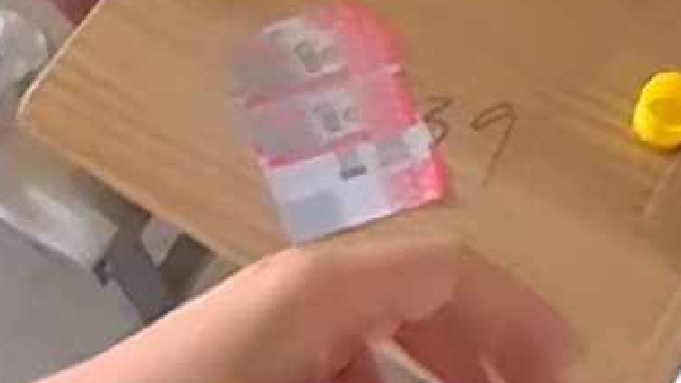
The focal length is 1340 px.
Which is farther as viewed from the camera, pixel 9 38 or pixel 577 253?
pixel 9 38

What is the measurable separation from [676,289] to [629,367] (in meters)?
0.046

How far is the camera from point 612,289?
0.654 metres

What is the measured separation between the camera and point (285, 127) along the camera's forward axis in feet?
2.280

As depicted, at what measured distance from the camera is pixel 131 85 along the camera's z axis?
0.718 meters

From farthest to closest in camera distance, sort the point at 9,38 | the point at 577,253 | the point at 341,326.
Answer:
the point at 9,38 → the point at 577,253 → the point at 341,326

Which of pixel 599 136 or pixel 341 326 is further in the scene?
pixel 599 136

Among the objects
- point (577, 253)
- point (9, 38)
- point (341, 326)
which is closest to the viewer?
point (341, 326)

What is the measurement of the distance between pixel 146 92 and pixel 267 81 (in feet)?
0.217

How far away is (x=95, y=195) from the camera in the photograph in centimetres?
80.0

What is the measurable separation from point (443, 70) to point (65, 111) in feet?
0.661

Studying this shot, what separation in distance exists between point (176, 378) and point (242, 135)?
356mm

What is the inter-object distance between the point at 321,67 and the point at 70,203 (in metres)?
0.193

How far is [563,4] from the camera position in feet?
2.321

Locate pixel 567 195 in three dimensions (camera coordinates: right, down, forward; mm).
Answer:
(114, 2, 675)

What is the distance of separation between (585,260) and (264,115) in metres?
0.180

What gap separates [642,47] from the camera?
69.7cm

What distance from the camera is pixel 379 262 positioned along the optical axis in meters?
0.362

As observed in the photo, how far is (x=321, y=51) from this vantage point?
27.92 inches

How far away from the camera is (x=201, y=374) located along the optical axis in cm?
34.8

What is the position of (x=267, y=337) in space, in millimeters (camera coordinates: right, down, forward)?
(-19, 38, 352)

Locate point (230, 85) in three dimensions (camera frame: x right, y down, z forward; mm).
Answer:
(-58, -56, 708)
